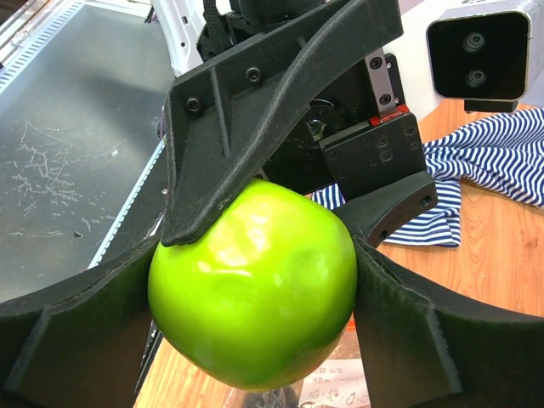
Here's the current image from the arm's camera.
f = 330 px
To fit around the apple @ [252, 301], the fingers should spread 0.070 m.
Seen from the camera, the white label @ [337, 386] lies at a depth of 0.330 m.
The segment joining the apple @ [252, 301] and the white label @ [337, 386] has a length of 0.291 m.
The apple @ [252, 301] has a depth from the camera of 0.096 m.
